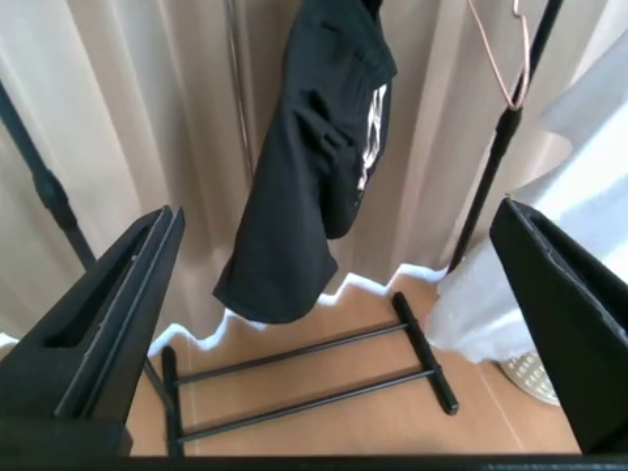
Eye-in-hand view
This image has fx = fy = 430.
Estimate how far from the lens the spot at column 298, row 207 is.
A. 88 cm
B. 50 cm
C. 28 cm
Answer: B.
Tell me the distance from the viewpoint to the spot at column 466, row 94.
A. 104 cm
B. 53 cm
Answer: A.
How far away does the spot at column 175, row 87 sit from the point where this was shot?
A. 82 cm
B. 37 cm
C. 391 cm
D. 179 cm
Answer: A.
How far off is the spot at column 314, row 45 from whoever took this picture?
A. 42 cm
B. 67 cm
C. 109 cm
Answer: A.
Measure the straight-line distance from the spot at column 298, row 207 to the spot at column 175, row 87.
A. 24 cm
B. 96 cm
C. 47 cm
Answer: C.
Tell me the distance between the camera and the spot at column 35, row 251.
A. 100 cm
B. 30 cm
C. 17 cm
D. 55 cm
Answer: A.
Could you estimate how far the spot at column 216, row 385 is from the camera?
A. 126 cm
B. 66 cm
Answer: A.
